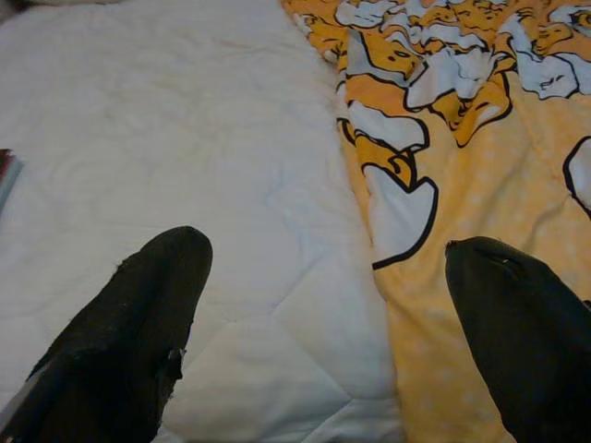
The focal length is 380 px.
[request] quick q: the point at (x=47, y=156) under 600 millimeters from the cam? Yes or no?
[reply] yes
[request] Need depth of the point at (x=34, y=315) from the camera. Answer in a sentence.
[reply] The estimated depth of the point at (x=34, y=315) from the camera is 300 millimeters.
[request] Which is the closer of the two, the point at (x=13, y=236) or the point at (x=154, y=414)? Answer in a sentence.
[reply] Measured from the camera, the closer of the point at (x=13, y=236) and the point at (x=154, y=414) is the point at (x=154, y=414).
[request] Which one's nearer, the point at (x=8, y=204) or the point at (x=252, y=17)? Answer in a sentence.
[reply] Between the point at (x=8, y=204) and the point at (x=252, y=17), the one that comes first in depth is the point at (x=8, y=204).
